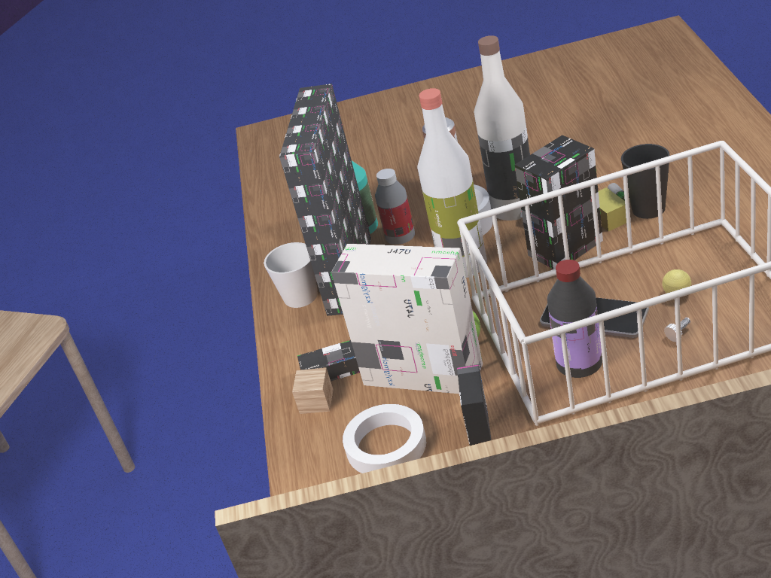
What depth does the camera see the spot at column 108, row 476 at? Report lengths in feet.
8.7 feet.

Which lies at the greater depth: the box seen at column 323, row 186 or the spot at column 141, row 26?
The spot at column 141, row 26.

Compute the depth of the block seen at column 611, row 210 in camera coordinates. Report lengths in feet.
5.6 feet.

How far apart, point to point, are the block seen at column 611, row 210 and the spot at column 475, row 215? Report lengths in feet.
0.9 feet.

how far behind the spot at column 520, row 144, depth-wise, is the spot at column 95, row 496? Report lengths in feet.
2.9 feet.

How far are the box seen at column 323, row 186 and the bottle seen at column 500, row 130 from each other? Report lengths in feet.
1.0 feet.

Straight-line distance, the spot at column 656, row 457 to the spot at column 681, row 240? Report lengths in feet.
2.0 feet.

Say the depth of the bottle seen at column 500, row 130. Report lengths in feet.
5.6 feet.

